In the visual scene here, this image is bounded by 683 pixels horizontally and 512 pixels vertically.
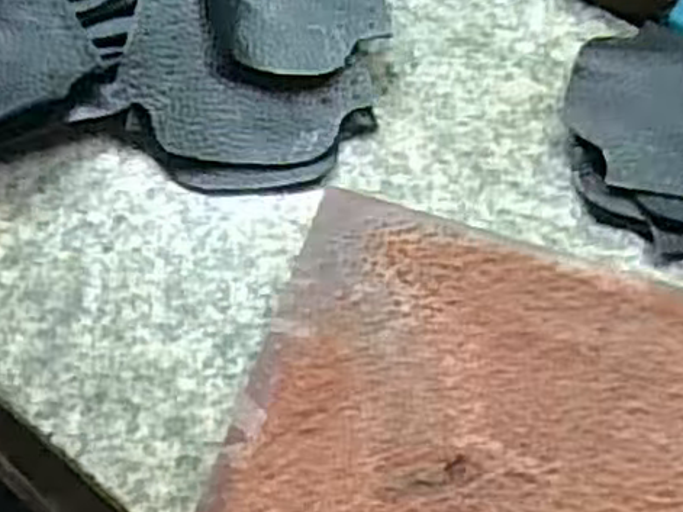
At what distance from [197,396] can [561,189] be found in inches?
5.99

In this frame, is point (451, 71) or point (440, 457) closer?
point (440, 457)

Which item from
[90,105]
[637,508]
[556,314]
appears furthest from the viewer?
[90,105]

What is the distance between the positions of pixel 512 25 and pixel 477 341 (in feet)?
0.515

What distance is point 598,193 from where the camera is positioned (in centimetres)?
36.7

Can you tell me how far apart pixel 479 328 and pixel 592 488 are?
0.187 feet

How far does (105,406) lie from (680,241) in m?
0.204

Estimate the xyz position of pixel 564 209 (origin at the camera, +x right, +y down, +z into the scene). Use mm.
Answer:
(80, -17, 368)

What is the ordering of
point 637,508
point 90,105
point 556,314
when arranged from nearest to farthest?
point 637,508 < point 556,314 < point 90,105

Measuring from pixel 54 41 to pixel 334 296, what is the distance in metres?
0.154

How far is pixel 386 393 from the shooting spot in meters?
0.304

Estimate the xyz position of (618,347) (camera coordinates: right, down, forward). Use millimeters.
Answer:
(85, 28, 318)

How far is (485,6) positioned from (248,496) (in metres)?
0.232

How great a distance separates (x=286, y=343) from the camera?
1.016 feet

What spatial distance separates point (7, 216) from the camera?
0.353m

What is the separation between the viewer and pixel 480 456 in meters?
0.296

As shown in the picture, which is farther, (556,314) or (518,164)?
(518,164)

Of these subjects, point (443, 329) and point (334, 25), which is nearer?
point (443, 329)

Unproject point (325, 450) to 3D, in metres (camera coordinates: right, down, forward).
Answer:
(-0.005, 0.056, 0.294)

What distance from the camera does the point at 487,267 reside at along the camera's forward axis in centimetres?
32.9

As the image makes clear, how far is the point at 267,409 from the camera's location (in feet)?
0.979

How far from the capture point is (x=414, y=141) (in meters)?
0.379

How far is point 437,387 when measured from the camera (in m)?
0.306
